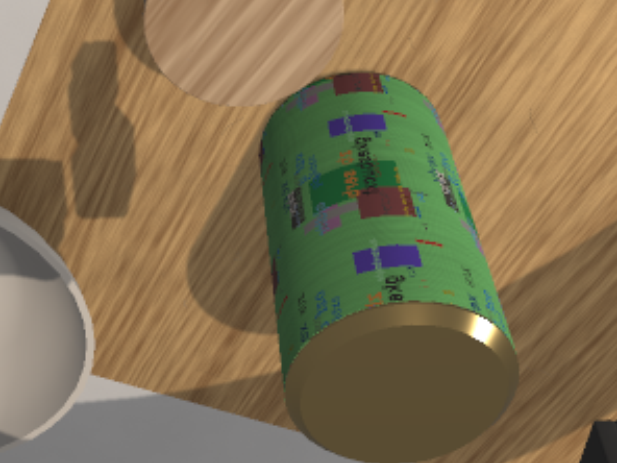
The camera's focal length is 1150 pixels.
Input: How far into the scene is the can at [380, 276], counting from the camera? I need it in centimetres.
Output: Its depth is about 31.8 centimetres.
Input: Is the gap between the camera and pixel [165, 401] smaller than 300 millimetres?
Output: No.
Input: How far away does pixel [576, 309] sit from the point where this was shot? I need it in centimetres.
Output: Close to 48.6 centimetres.
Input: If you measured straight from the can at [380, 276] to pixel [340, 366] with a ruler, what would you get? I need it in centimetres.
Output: That's roughly 2.7 centimetres.
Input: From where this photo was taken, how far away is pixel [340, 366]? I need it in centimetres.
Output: I'd estimate 31.7 centimetres.
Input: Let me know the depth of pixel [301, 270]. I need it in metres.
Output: Estimated at 0.337 metres.
